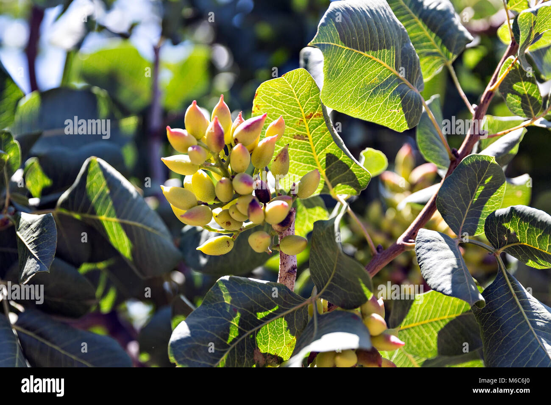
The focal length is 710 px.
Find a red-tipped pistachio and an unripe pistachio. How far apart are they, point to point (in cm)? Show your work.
Red-tipped pistachio: at (196, 121), depth ≈ 31.8 cm
Unripe pistachio: at (222, 116), depth ≈ 32.3 cm
Offset in the image plane ≈ 1.2 cm
Depth offset = 32.3 − 31.8 = 0.5 cm
Distance = √(offset in the image plane² + depth offset²) = √(1.2² + 0.5²) = 1.3 cm
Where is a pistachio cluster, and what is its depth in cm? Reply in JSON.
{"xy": [234, 179], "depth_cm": 31.0}
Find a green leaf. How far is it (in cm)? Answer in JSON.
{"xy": [240, 325], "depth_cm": 32.6}
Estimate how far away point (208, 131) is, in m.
0.313
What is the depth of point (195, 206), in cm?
31.7
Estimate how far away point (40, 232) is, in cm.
36.3
